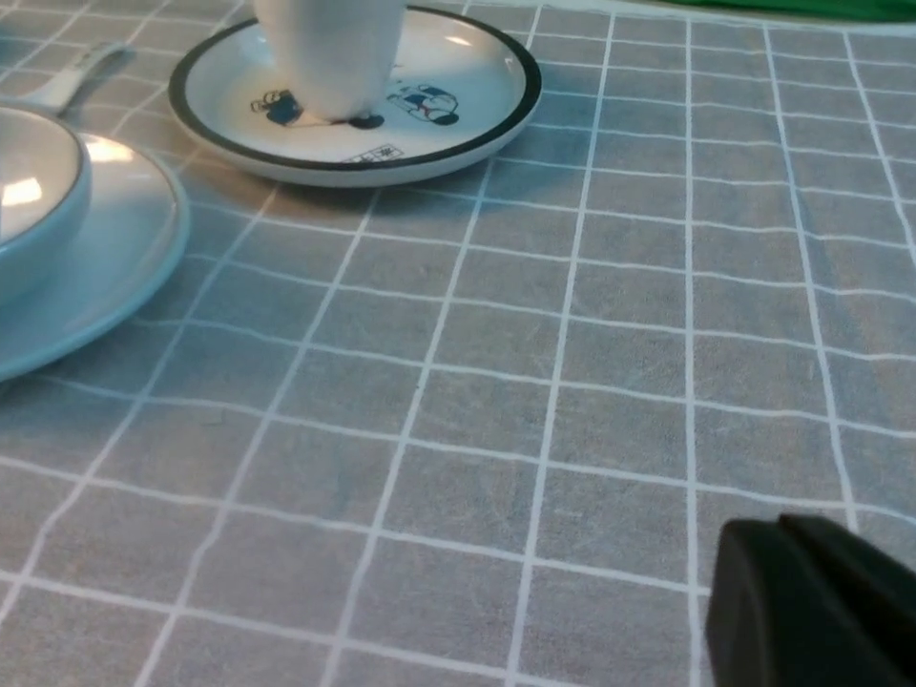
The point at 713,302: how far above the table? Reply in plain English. Its height is 0.000 m.
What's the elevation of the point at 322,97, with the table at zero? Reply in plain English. It's 0.020 m up.
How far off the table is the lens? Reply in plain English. The camera is at 0.227 m.
